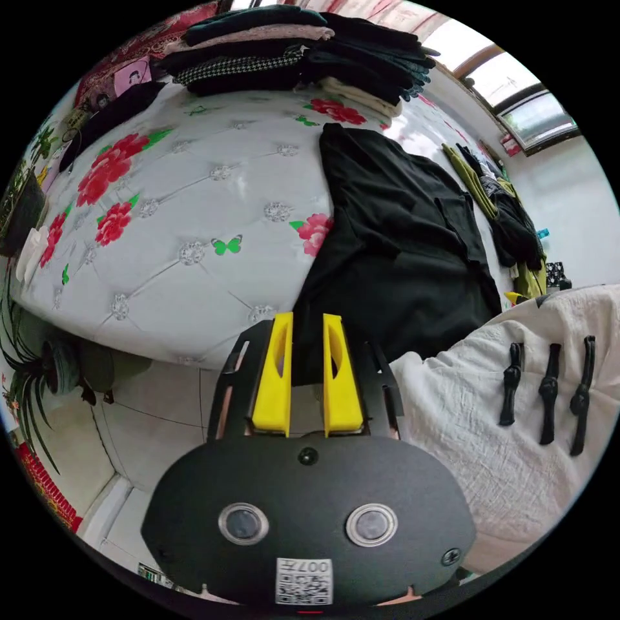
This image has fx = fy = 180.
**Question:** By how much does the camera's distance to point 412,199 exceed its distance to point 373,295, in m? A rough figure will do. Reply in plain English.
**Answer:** I'd say 0.05 meters.

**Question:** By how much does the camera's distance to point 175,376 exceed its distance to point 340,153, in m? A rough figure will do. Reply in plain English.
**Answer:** I'd say 0.78 meters.

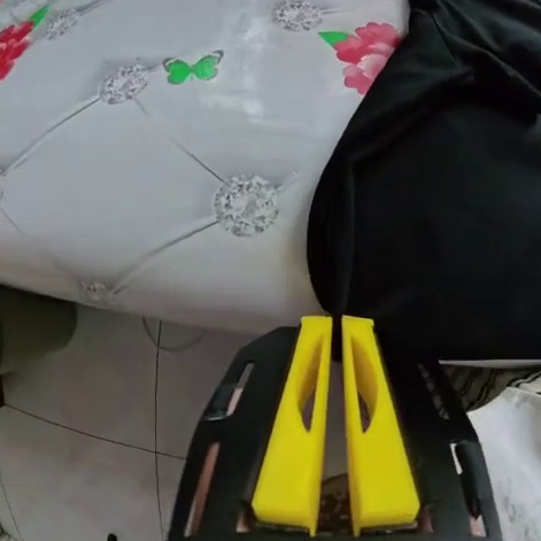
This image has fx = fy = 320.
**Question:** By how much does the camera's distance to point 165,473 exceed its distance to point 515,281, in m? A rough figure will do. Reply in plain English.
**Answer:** I'd say 0.99 meters.

